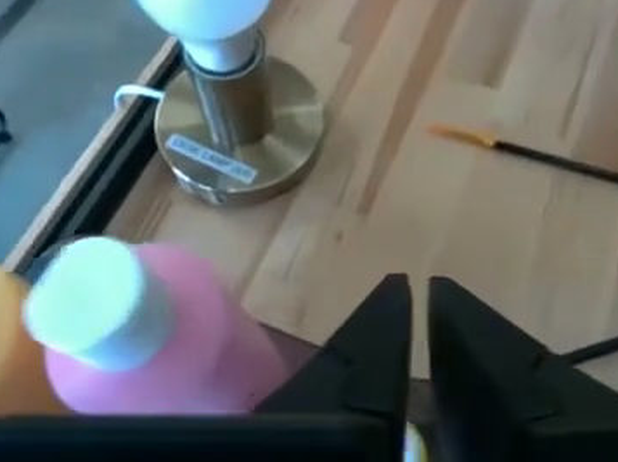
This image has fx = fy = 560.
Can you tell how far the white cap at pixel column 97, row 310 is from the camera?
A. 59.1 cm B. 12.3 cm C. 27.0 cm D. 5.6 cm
B
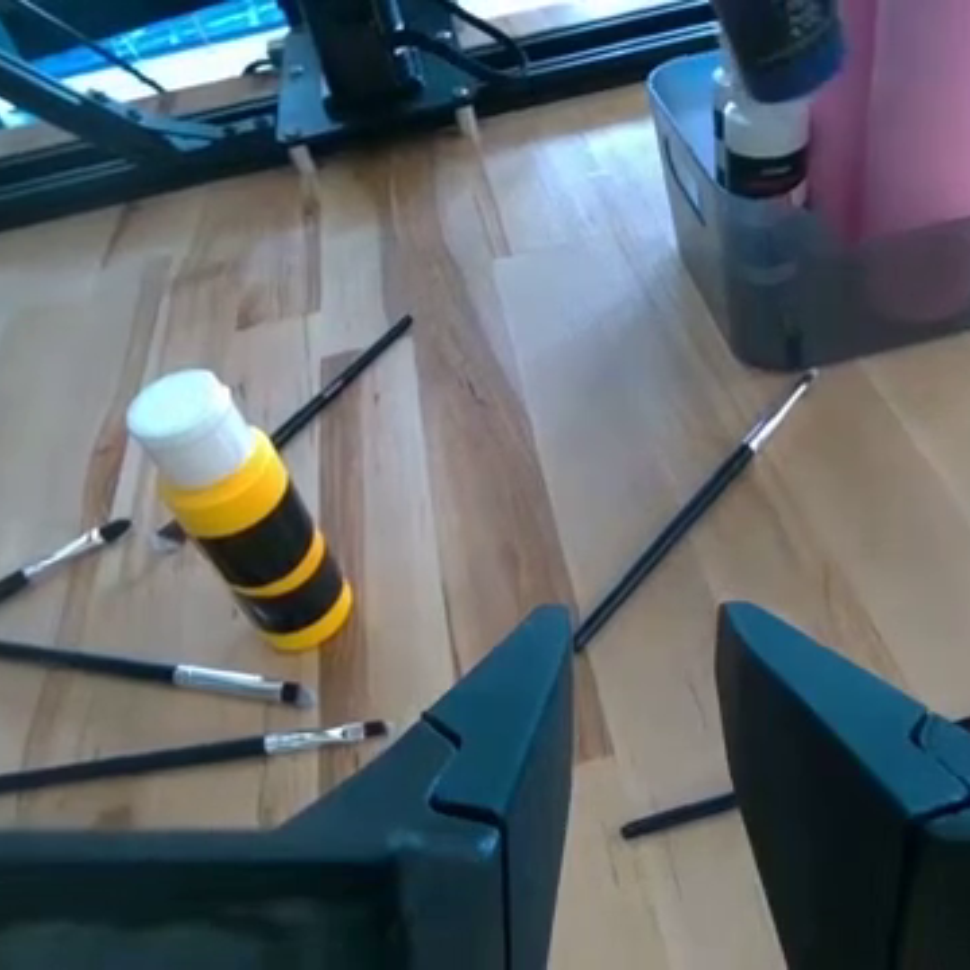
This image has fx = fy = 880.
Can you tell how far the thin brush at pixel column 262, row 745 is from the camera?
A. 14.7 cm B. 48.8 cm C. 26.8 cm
C
